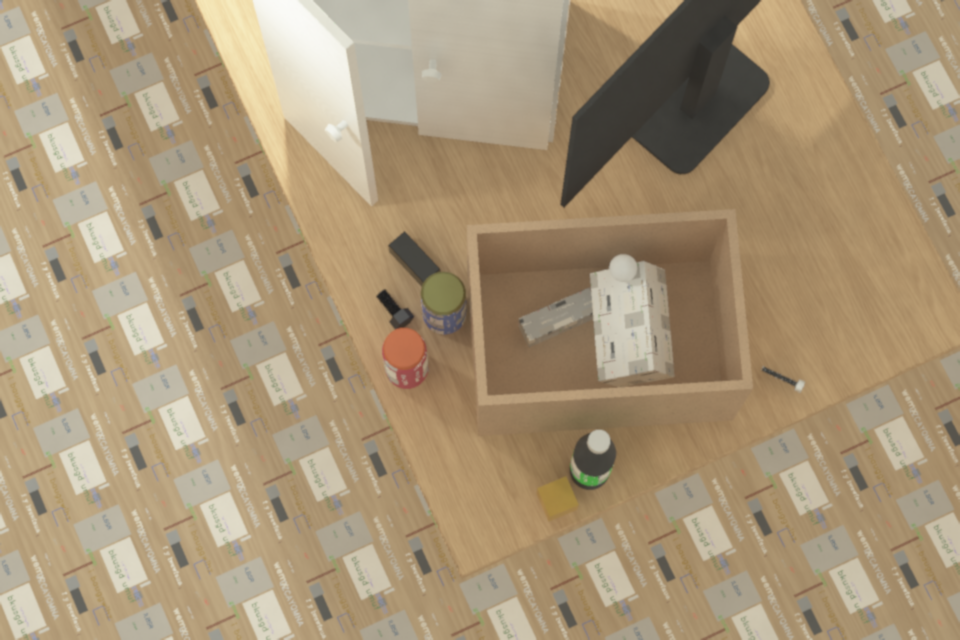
[INFO] the block at pixel x=412, y=258 range from camera: 2.98 m
[INFO] measured depth of the box at pixel x=632, y=327: 2.86 m
[INFO] the box at pixel x=632, y=327 → the cube at pixel x=557, y=498 length: 0.27 m
[INFO] range to the bolt at pixel x=790, y=381: 2.96 m
[INFO] the cube at pixel x=557, y=498 depth: 2.88 m
[INFO] viewer distance to point x=473, y=129: 3.01 m
